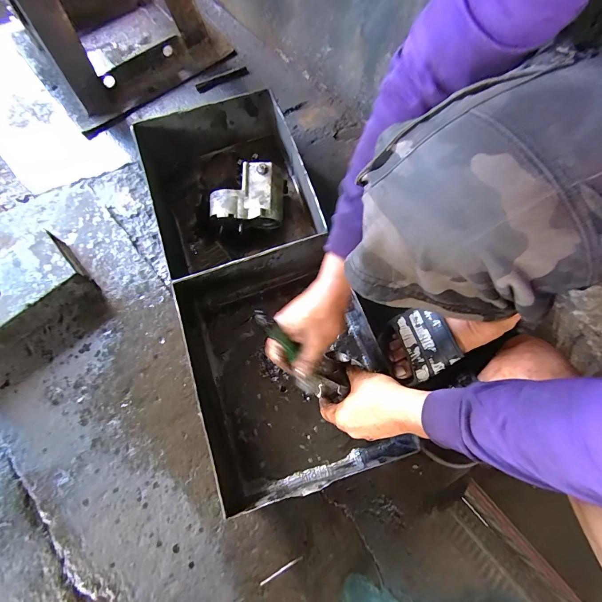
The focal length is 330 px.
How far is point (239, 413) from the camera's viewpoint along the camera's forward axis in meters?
0.564

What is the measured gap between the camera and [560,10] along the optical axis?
21.7 centimetres

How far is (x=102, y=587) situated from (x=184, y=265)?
54.6 centimetres

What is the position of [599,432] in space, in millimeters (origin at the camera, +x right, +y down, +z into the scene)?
(208, 92, 234)

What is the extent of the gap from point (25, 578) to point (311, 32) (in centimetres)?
109.0

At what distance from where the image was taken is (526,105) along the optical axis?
0.200 m

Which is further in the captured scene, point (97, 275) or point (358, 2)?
point (97, 275)

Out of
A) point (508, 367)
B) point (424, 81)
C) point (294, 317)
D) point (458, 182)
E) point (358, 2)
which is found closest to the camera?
point (458, 182)

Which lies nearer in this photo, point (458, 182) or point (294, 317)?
point (458, 182)

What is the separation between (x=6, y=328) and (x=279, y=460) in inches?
20.46

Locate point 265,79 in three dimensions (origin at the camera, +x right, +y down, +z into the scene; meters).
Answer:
(-0.087, -0.548, 0.830)

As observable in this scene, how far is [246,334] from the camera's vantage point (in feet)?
2.006

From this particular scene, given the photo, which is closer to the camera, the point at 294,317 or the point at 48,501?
the point at 294,317

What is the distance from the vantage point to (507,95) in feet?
0.688

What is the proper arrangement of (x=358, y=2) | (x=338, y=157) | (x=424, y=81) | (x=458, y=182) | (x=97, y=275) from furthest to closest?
(x=338, y=157) → (x=97, y=275) → (x=358, y=2) → (x=424, y=81) → (x=458, y=182)

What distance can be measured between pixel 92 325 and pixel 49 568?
0.383 metres

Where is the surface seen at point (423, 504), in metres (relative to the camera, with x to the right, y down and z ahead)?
(0.197, 0.327, 0.539)

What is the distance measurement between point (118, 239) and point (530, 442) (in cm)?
73.9

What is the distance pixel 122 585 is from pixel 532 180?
715mm

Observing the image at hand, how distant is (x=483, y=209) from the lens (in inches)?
7.53

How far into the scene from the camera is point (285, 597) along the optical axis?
0.502 meters

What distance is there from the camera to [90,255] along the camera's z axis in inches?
26.70

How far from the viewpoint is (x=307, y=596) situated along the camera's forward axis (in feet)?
1.650
